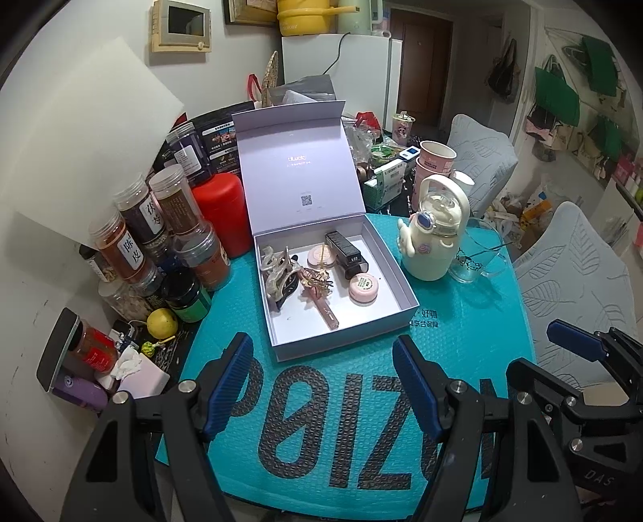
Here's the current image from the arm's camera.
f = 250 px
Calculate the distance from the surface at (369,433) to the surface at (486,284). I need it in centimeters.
It's about 36.9 cm.
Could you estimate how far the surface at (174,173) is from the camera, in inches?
11.6 in or so.
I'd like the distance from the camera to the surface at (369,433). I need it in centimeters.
Depth: 27.9 cm.
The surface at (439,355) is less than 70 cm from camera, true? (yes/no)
yes
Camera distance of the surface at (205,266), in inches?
Looks like 15.3 in.
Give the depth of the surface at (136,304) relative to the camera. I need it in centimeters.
35.9 cm, roughly.
